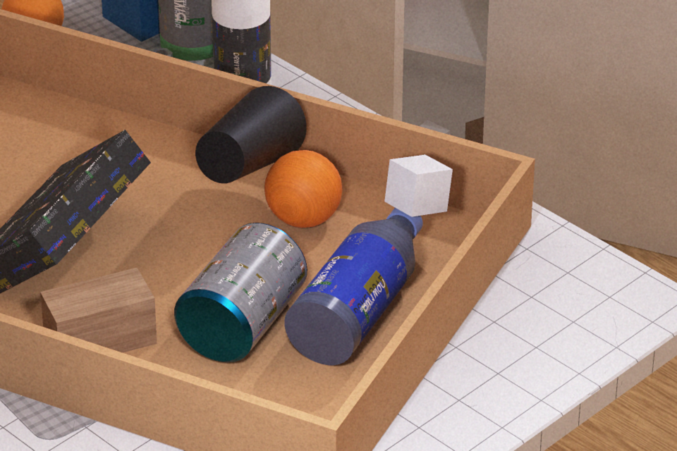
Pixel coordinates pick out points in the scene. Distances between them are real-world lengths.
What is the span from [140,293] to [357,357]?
0.625 ft

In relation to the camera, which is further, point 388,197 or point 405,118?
point 405,118

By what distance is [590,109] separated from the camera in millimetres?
3595

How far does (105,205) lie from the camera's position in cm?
232.7

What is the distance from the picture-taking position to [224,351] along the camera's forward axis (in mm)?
2244

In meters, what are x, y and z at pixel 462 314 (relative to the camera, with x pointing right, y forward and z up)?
(0.106, 2.299, -0.076)

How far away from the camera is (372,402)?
214.6 centimetres

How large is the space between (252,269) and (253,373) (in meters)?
0.09

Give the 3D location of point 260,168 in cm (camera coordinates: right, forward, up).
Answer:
(-6.9, 237.8, 5.0)

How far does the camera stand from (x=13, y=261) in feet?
7.50

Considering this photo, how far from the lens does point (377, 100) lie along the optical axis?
11.557ft

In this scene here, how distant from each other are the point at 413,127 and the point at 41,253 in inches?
14.35

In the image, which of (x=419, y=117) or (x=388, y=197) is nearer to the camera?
(x=388, y=197)

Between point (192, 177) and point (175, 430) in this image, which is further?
point (192, 177)

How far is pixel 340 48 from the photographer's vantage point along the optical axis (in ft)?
11.69

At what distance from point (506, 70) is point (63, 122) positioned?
3.884 feet

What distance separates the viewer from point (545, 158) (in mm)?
3671
